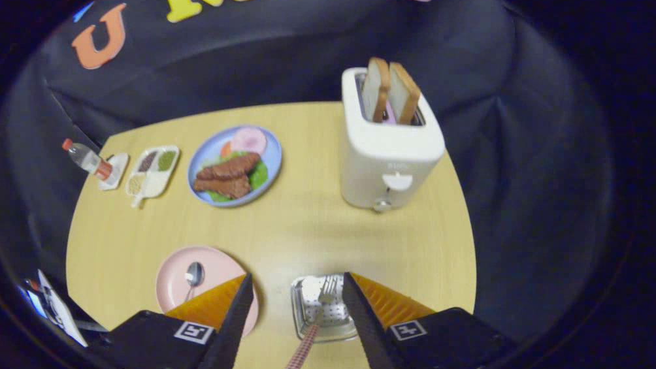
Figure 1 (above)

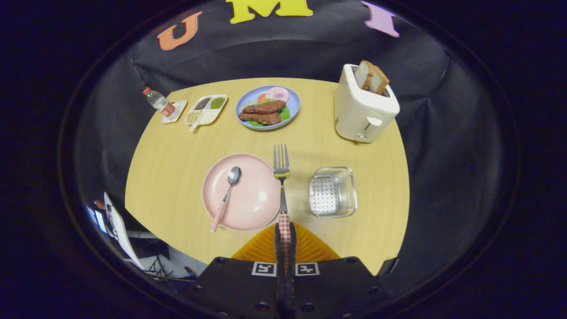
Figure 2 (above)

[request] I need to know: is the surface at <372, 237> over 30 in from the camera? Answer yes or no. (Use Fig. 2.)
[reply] no
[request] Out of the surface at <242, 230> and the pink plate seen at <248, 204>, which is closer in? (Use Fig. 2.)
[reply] surface at <242, 230>
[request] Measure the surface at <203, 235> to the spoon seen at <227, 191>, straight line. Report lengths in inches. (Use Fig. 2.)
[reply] 6.6
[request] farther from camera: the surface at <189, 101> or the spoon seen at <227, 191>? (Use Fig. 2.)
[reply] surface at <189, 101>
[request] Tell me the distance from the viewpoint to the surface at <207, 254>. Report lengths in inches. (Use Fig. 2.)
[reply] 10.0
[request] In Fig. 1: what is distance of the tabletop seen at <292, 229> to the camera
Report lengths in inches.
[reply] 13.5
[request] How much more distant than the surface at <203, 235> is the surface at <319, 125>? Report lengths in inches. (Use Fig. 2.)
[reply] 5.0
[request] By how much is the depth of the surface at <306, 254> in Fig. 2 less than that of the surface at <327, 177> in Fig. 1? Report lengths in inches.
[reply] 12.5
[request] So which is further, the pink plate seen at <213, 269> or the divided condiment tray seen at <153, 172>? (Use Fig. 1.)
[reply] divided condiment tray
